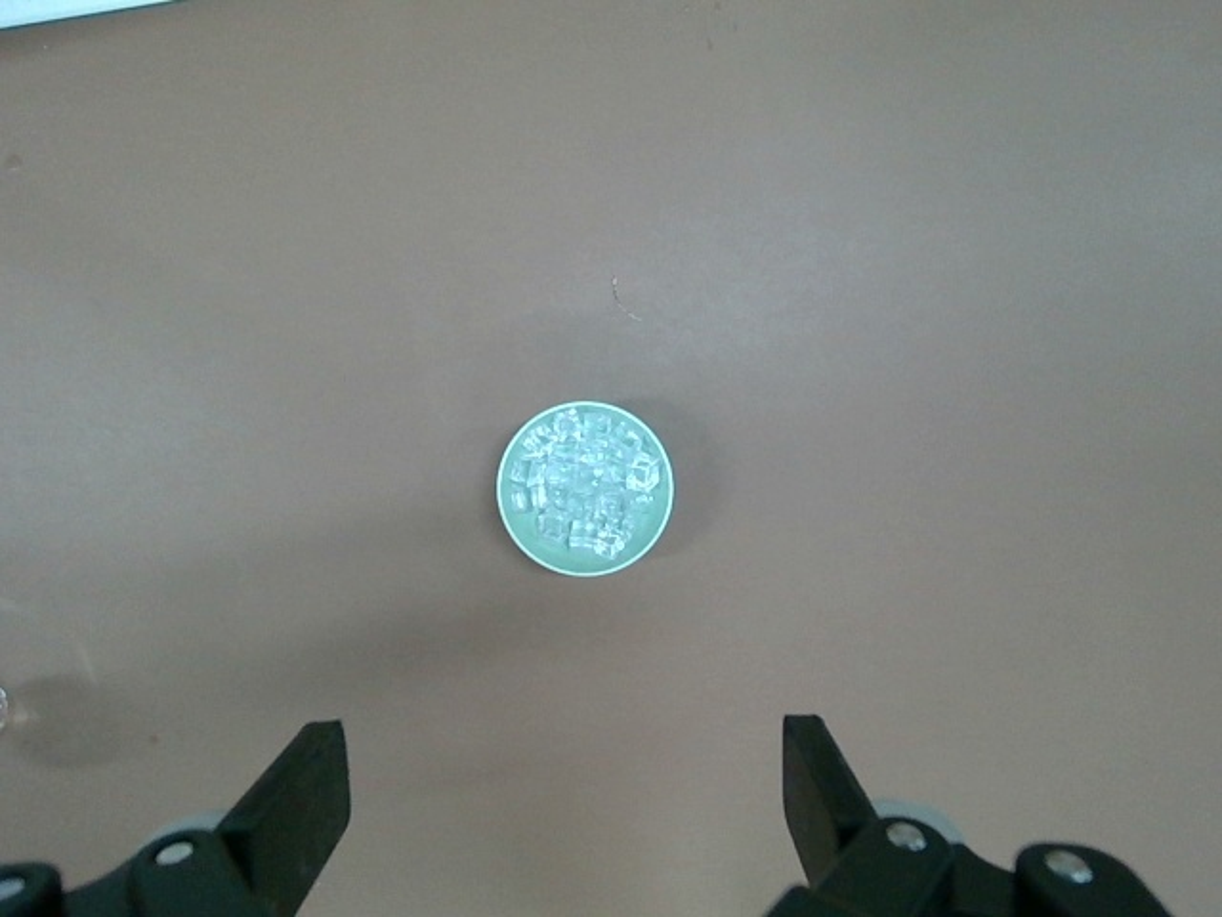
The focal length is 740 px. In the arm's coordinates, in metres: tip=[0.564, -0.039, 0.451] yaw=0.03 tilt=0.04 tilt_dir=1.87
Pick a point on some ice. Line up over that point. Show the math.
Ice: at (590, 482)
Going straight down, the gripper lands at: (602, 494)
Gap right in the image ≈ -0.009 m
Gap up in the image ≈ 0.010 m
Image right, in the arm's axes = (cos(yaw), sin(yaw)) = (cos(0.03), sin(0.03)) = (1.000, 0.030)
Image up, in the arm's axes = (-sin(yaw), cos(yaw)) = (-0.030, 1.000)
Move = gap right × image right + gap up × image up = -0.009 × (1.000, 0.030) + 0.010 × (-0.030, 1.000) = (-0.009, 0.010) m
New position = tip + move = (0.564, -0.039) + (-0.009, 0.010) = (0.555, -0.029) m
Distance to move = √((-0.009)² + 0.010²) = 0.013 m
Already lined up (within 0.02 m)? 0.013 < 0.02, so yes
